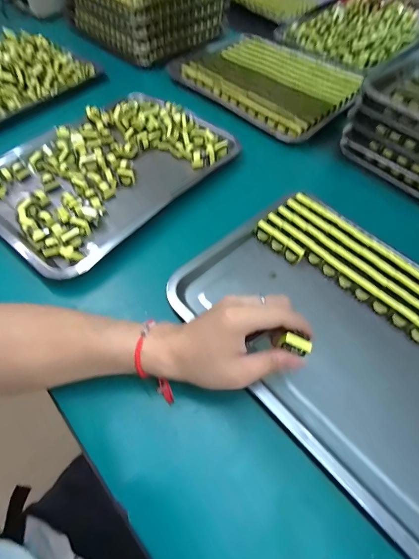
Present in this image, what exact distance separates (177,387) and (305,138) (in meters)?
0.480

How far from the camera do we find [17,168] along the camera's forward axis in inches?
18.52

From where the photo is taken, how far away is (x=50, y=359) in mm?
266

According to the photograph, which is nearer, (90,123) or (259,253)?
(259,253)

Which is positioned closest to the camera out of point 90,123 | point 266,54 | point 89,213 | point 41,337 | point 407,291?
point 41,337

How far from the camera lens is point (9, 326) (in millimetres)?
274

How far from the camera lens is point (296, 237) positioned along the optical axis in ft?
1.313

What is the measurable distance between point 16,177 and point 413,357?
615 mm

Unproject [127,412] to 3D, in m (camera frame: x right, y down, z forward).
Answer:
(-0.085, 0.138, 0.307)

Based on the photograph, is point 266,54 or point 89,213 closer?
point 89,213

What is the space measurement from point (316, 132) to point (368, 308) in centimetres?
34.7

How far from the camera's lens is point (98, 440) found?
299mm

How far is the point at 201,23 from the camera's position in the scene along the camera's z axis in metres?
0.724

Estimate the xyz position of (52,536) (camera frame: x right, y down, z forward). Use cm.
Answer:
(-19.6, 32.2, 36.9)

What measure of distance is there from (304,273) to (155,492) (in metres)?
0.303

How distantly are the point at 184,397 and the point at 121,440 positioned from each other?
7.7 cm

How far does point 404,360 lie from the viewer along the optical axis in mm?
340

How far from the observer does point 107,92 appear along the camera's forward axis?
2.176 ft

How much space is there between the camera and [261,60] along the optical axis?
65.8cm

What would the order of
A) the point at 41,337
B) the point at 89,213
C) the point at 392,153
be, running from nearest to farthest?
1. the point at 41,337
2. the point at 89,213
3. the point at 392,153

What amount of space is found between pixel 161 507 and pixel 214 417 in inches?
3.72

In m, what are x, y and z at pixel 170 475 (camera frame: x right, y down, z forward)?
(-0.039, 0.195, 0.292)

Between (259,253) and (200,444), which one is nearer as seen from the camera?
(200,444)
